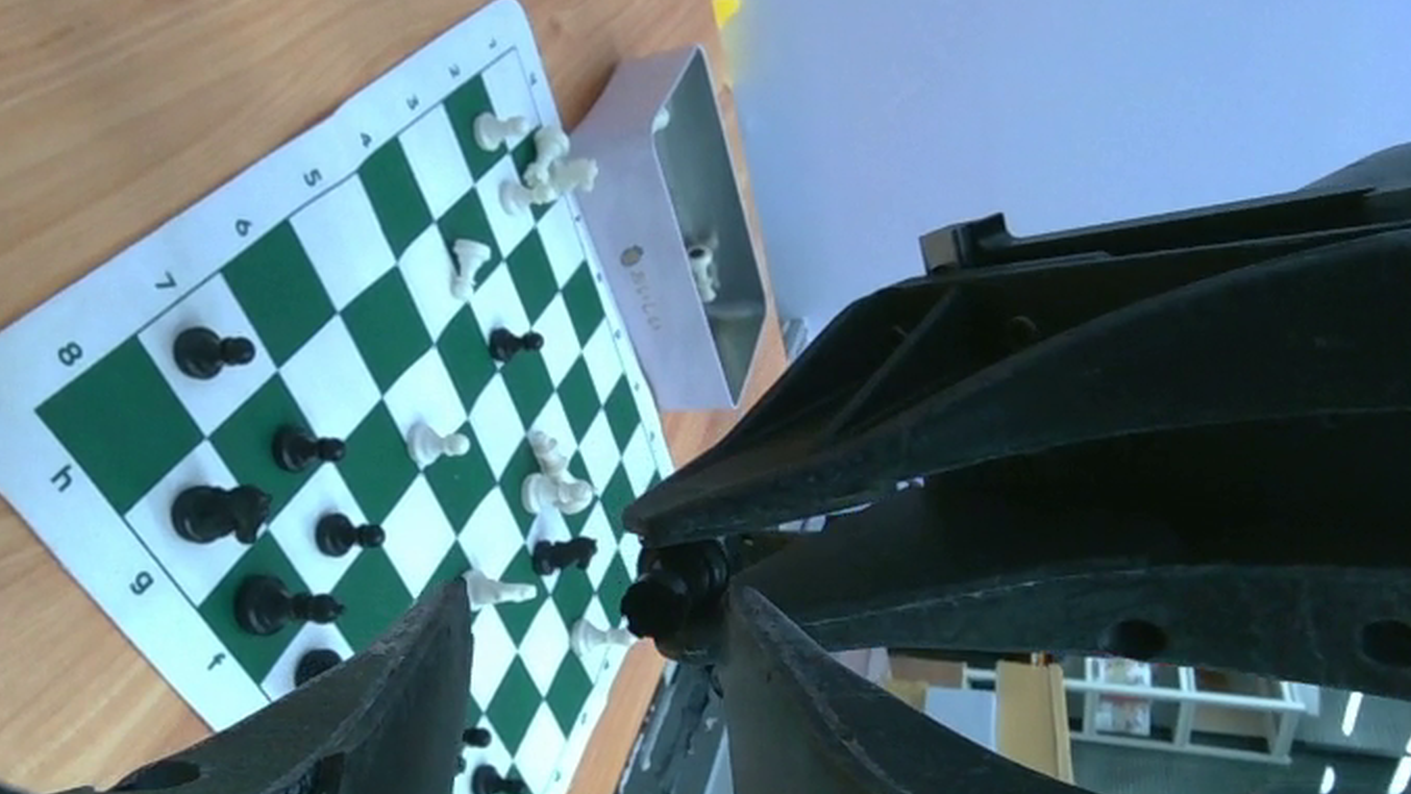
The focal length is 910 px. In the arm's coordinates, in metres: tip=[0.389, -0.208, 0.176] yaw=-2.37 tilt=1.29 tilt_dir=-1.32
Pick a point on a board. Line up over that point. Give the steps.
Board: at (303, 263)
Going straight down, the gripper lands at: (34, 582)
Offset right in the picture ≈ 0.081 m
Offset up in the picture ≈ 0.110 m
Picture right, in the arm's axes = (cos(yaw), sin(yaw)) = (cos(-2.37), sin(-2.37)) = (-0.717, -0.697)
Picture up, in the arm's axes = (-sin(yaw), cos(yaw)) = (0.697, -0.717)
Move = offset right × picture right + offset up × picture up = 0.081 × (-0.717, -0.697) + 0.110 × (0.697, -0.717) = (0.019, -0.135) m
Target = tip + move = (0.389, -0.208) + (0.019, -0.135) = (0.408, -0.343) m
Length of the move = √(0.019² + (-0.135)²) = 0.136 m
Lined up already (within 0.02 m)? 0.136 ≥ 0.02, so no
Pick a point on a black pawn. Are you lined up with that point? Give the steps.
Black pawn: at (203, 353)
Going straight down, the gripper lands at: (34, 582)
Offset right in the picture ≈ 0.039 m
Offset up in the picture ≈ 0.068 m
Picture right, in the arm's axes = (cos(yaw), sin(yaw)) = (cos(-2.37), sin(-2.37)) = (-0.717, -0.697)
Picture up, in the arm's axes = (-sin(yaw), cos(yaw)) = (0.697, -0.717)
Move = offset right × picture right + offset up × picture up = 0.039 × (-0.717, -0.697) + 0.068 × (0.697, -0.717) = (0.019, -0.076) m
Target = tip + move = (0.389, -0.208) + (0.019, -0.076) = (0.408, -0.284) m
Length of the move = √(0.019² + (-0.076)²) = 0.078 m
Lined up (within 0.02 m)? 0.078 ≥ 0.02, so no
